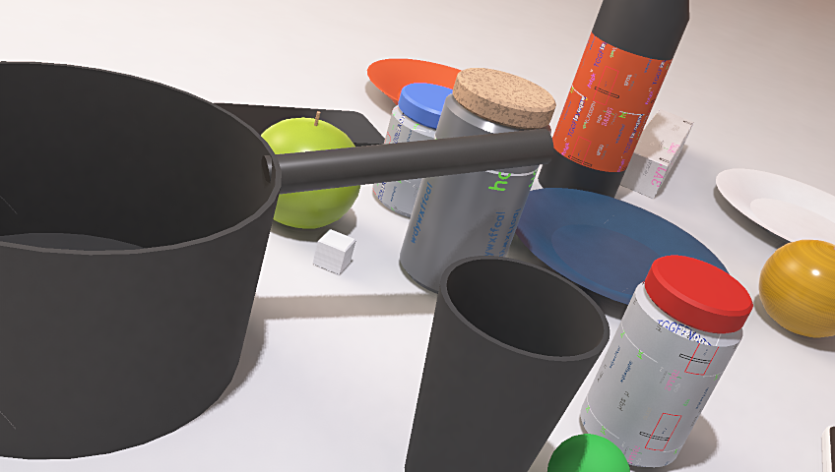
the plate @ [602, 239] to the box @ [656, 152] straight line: 180 mm.
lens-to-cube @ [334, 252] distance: 583 mm.
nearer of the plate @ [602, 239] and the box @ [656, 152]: The plate.
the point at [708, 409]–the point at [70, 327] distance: 405 mm.
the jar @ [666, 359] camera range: 456 mm.
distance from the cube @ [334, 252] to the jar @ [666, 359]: 235 mm.
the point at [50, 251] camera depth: 334 mm.
